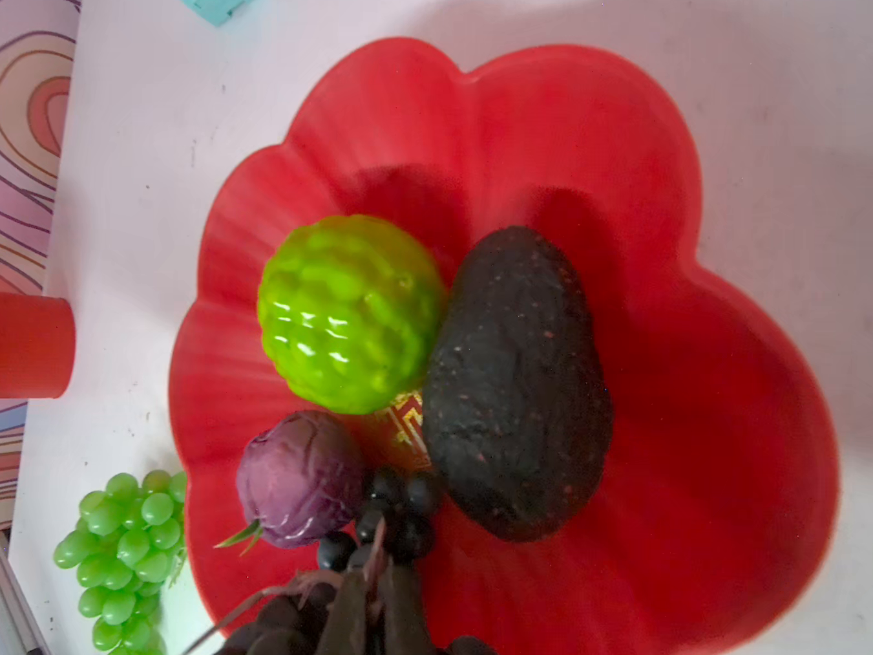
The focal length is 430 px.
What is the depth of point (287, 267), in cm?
17.3
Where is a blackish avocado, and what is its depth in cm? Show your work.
Pixel: (515, 394)
Endpoints: (423, 407), (600, 365)
Apparent span = √((600 − 423)² + (407 − 365)²) = 182 px
True span ≈ 5.7 cm
Distance = focal length × true span ÷ apparent span = 430 × 5.7 ÷ 182 = 13.5 cm
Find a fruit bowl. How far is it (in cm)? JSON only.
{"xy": [550, 141], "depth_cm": 14.1}
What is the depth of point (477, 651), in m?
0.091
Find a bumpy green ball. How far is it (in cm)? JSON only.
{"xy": [351, 289], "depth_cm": 16.1}
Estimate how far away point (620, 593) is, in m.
0.125
